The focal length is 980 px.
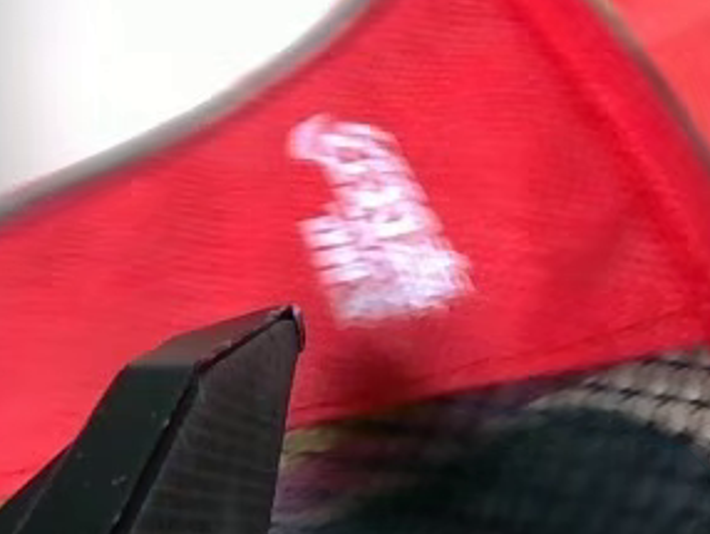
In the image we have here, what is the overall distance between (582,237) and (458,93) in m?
0.03

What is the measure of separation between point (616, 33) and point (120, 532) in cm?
9.4

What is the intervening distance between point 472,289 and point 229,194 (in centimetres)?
3.9

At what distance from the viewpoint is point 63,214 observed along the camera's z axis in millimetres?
152

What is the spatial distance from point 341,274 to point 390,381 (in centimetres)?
1.6

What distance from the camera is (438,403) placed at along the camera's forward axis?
11.9 cm

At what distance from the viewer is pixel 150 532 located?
6.9 centimetres

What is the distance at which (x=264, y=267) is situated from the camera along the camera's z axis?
5.26 inches

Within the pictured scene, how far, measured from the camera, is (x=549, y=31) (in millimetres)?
130

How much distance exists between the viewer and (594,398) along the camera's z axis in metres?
0.11

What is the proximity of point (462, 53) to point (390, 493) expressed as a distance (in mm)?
60

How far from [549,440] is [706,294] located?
25 millimetres

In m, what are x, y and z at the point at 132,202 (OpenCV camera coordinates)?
(-0.031, -0.009, 0.147)

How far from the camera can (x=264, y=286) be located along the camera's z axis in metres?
0.13

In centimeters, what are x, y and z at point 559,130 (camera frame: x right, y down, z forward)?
(2.6, -1.8, 12.4)

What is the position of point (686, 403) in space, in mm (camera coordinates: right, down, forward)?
(38, 16, 109)

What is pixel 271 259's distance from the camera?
0.438ft

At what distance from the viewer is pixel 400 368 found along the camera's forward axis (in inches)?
4.80
